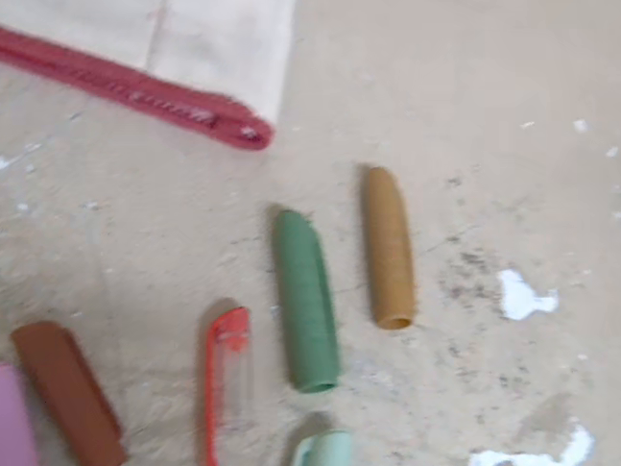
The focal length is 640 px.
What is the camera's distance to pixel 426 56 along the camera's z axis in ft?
0.970

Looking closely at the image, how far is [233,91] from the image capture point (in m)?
0.227

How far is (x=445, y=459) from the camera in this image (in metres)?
0.214

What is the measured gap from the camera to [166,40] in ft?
0.756

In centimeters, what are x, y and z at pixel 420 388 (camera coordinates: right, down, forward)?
(4.0, 5.2, 22.2)

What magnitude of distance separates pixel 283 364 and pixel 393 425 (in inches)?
1.66

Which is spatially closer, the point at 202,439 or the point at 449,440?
the point at 202,439

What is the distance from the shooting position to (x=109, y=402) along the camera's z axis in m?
0.185

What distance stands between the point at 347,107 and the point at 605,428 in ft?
0.527

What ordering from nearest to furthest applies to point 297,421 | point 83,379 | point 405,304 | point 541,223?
point 83,379 < point 297,421 < point 405,304 < point 541,223

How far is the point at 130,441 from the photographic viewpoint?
0.599 ft

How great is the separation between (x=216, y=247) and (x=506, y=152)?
0.146 meters

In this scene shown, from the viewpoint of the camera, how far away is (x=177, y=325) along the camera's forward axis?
201mm

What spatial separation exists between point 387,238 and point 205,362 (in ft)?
0.250

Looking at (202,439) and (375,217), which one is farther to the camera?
(375,217)

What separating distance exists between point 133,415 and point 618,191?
0.249 metres

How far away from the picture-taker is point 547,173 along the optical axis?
0.296m

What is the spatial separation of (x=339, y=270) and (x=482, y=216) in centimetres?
7.5

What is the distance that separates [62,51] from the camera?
0.712 feet

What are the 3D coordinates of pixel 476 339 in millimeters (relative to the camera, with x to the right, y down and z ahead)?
(65, 39, 240)

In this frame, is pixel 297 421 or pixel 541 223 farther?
pixel 541 223

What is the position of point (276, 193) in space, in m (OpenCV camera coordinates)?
(-0.010, -0.012, 0.235)

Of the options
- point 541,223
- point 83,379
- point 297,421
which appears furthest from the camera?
point 541,223
